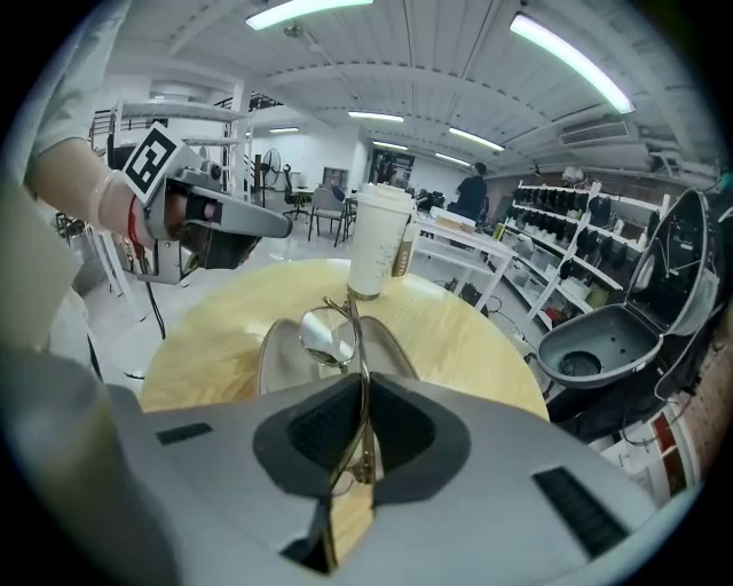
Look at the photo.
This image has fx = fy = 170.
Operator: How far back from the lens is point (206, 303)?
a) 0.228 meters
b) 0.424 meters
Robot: a
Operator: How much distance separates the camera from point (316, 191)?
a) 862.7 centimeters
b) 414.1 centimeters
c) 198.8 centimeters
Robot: c
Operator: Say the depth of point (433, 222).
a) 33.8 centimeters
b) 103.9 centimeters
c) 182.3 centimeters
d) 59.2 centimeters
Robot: b
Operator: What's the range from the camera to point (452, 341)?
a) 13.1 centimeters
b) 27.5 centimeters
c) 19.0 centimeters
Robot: b
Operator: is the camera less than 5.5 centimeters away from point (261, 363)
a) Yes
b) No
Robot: b
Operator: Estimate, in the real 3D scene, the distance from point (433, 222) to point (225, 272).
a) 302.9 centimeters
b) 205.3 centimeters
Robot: b
